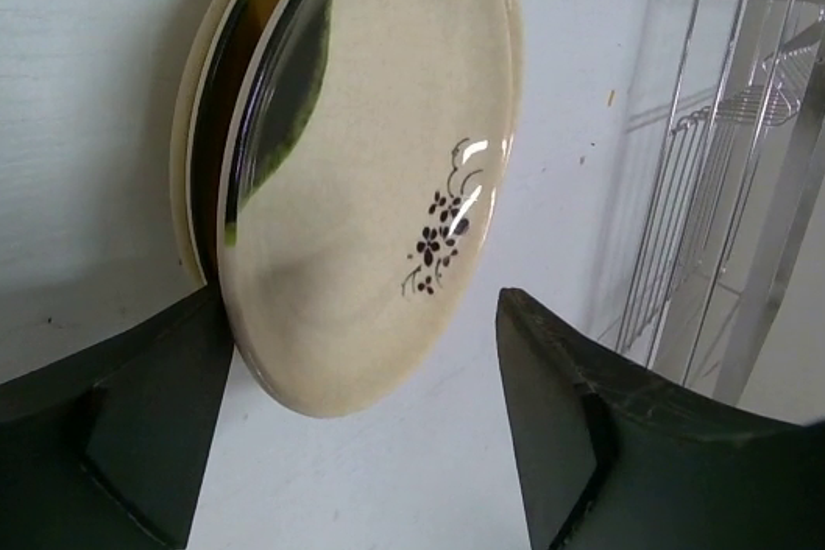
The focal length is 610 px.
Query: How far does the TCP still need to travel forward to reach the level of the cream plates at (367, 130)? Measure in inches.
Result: 2.3
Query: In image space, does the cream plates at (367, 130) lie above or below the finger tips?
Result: above
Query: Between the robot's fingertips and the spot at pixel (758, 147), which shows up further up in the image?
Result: the spot at pixel (758, 147)
